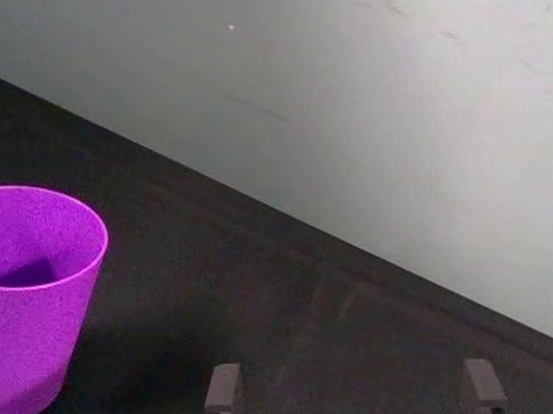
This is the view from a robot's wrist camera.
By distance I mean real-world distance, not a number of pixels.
I'm wondering how far point <471, 136> is from point <402, 174>. Tell me briefly.
~10.0 cm
Camera-to-point <471, 136> range? Tell me briefly.
Maybe 65.1 cm.
I need to know which of point <289, 123> and point <496, 6> is farther from the camera. Tell me briefly.
Point <289, 123>, by depth.
How long would a straight line from point <451, 80> to point <514, 262> be? Tell me briefly.
approx 25.2 cm
How much distance separates the camera from point <451, 80>? Tell me briefly.
Looks like 63.3 cm.
